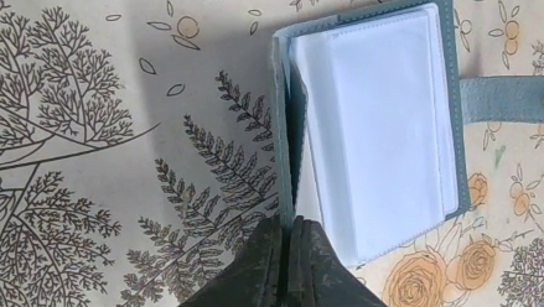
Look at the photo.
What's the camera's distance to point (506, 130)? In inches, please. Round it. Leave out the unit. 10
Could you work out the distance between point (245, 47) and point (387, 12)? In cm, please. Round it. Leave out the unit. 6
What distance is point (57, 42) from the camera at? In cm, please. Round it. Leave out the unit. 17
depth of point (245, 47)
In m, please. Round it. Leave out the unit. 0.19
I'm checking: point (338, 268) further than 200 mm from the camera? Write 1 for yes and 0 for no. 0
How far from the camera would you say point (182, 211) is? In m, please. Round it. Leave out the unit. 0.19
